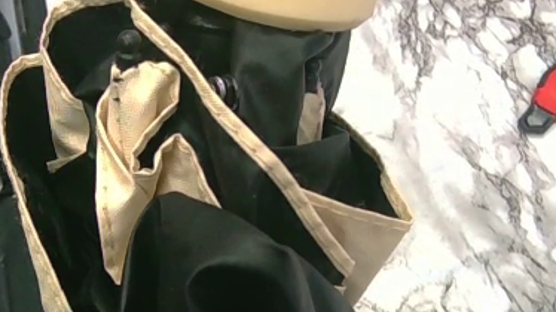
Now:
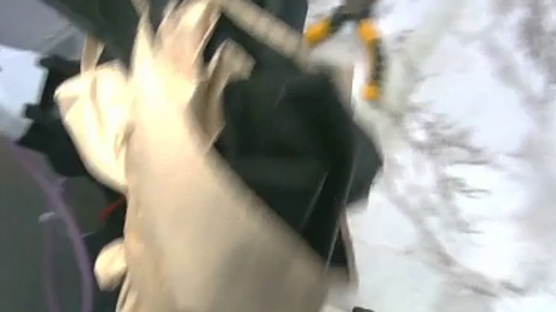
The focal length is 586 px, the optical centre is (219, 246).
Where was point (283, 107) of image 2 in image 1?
moved
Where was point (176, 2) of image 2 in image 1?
moved
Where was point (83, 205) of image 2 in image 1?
out of view
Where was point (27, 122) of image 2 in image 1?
out of view
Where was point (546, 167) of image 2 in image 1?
[411, 150]
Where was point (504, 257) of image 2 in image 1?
hidden
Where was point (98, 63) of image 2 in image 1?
moved
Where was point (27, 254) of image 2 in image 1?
out of view
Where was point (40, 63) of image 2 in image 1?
out of view
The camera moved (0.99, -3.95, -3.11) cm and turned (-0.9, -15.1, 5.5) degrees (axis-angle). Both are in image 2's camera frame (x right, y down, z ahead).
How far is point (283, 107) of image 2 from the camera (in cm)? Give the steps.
Same point in image 1: it moved, so can't triangulate
Estimated depth: about 10.8 cm
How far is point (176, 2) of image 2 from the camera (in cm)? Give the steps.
Same point in image 1: it moved, so can't triangulate
Estimated depth: about 12.5 cm
